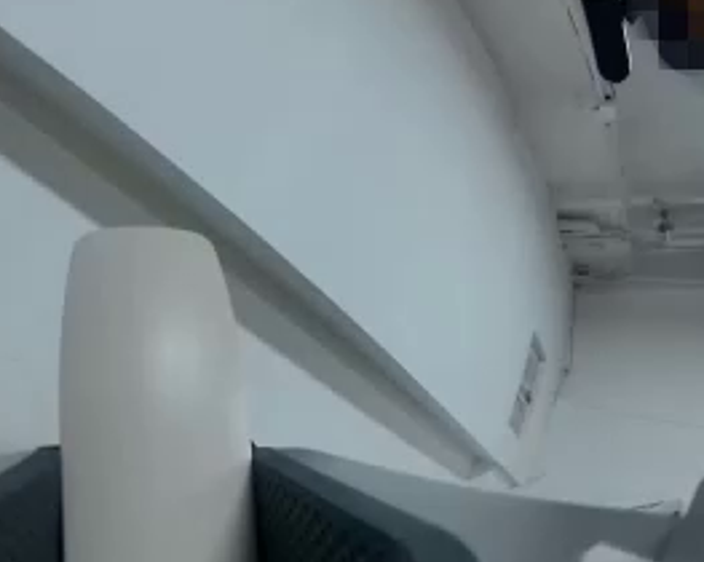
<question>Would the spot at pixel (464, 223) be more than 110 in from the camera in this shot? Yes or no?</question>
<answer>No</answer>
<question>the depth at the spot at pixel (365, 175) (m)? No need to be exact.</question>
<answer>Looks like 1.22 m.</answer>
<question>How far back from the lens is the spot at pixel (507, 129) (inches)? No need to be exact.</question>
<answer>About 84 in from the camera.</answer>
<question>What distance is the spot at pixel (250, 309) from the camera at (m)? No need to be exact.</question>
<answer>1.13 m, roughly.</answer>
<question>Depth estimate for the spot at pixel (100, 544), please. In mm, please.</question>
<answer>About 70 mm from the camera.</answer>
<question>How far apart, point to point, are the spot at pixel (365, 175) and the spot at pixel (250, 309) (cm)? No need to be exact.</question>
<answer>Close to 51 cm.</answer>
